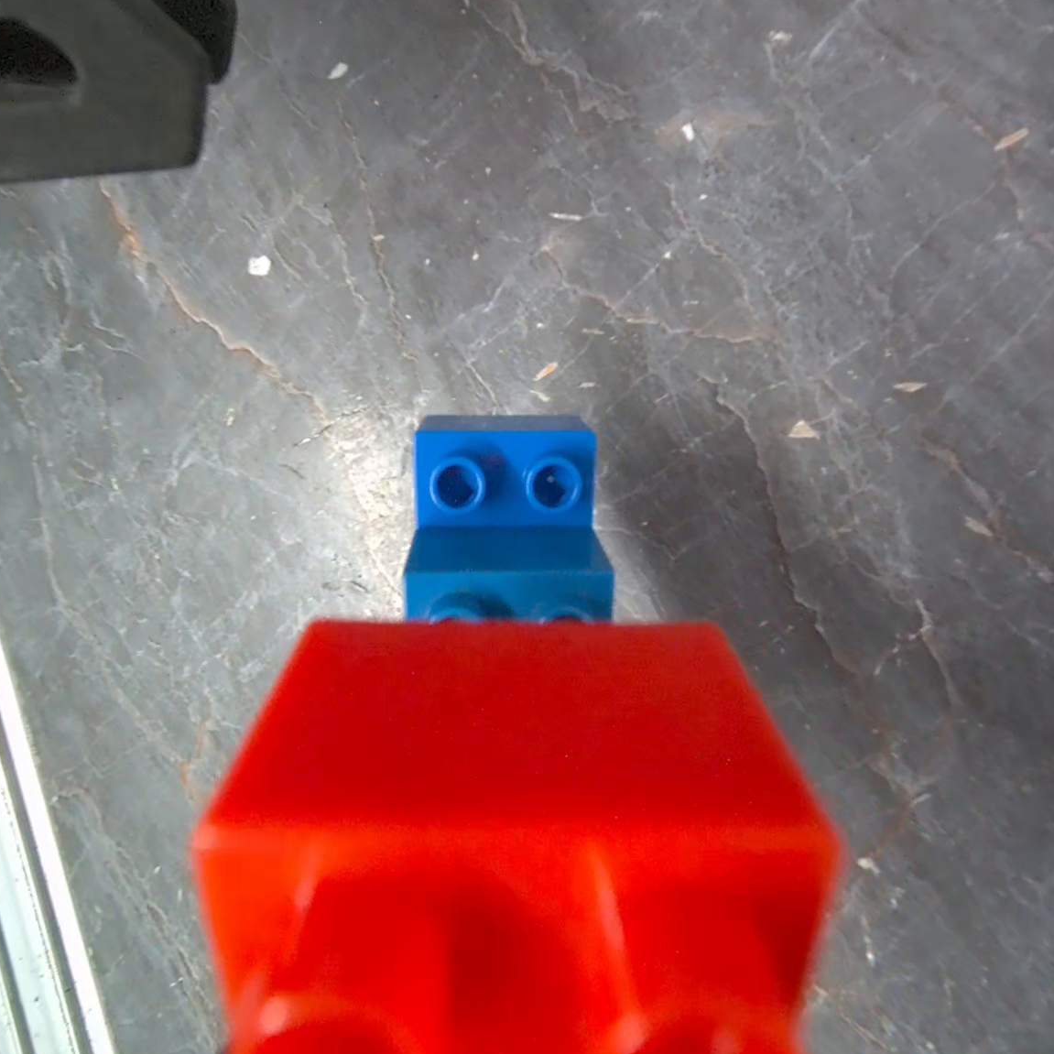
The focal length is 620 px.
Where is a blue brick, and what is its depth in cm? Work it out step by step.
Position in the image: (473, 571)
Endpoints: (405, 574), (613, 574)
Span in pixels = 613 - 405 = 208 px
Real span: about 3.1 cm
Distance = focal length * real span / span in pixels = 620 * 3.1 / 208 = 9.2 cm
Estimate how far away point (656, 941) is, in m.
0.05
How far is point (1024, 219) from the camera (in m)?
0.14
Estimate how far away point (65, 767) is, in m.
0.22
